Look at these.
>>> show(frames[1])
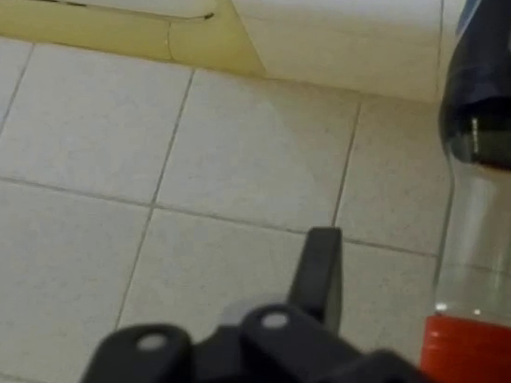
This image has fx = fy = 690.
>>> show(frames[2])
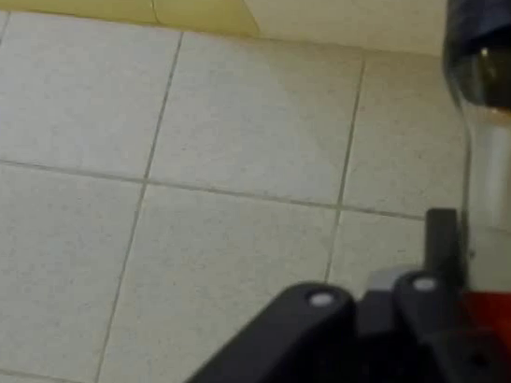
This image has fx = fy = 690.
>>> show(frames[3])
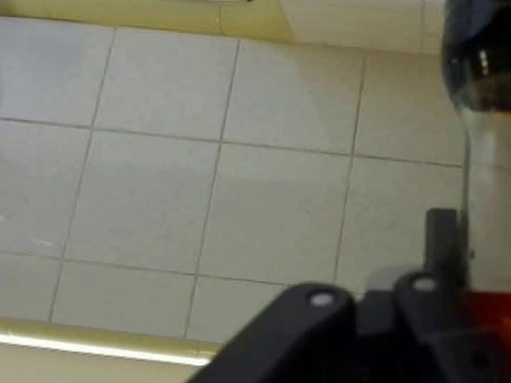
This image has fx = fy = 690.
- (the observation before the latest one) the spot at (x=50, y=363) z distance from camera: 376 mm.
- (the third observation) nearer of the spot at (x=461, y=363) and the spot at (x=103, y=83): The spot at (x=461, y=363).
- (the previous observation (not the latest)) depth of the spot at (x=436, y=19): 326 mm.
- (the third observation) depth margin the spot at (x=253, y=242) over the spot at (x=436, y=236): 402 mm.
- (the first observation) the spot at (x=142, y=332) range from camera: 113 mm.
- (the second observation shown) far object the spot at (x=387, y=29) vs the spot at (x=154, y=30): The spot at (x=154, y=30).
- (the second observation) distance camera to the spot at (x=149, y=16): 404 mm.
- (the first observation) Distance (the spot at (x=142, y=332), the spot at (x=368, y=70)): 293 mm.
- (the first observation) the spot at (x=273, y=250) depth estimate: 395 mm.
